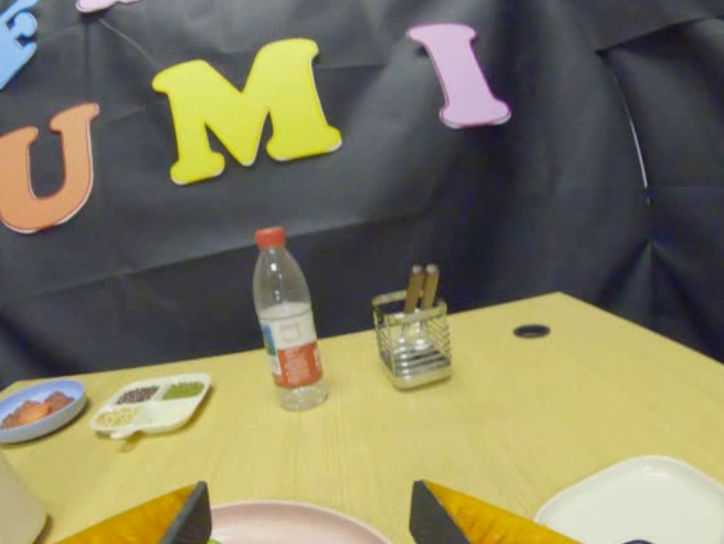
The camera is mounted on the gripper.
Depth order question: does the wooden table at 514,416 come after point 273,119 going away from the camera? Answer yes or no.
No
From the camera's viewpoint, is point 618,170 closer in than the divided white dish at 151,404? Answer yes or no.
No
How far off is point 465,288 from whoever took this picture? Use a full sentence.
From the lens, point 465,288 is about 880 millimeters away.
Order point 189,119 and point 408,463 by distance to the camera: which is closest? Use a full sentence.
Between point 408,463 and point 189,119, the nearer to the camera turns out to be point 408,463.
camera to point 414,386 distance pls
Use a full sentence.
The estimated depth of point 414,386 from the camera is 483 millimeters.
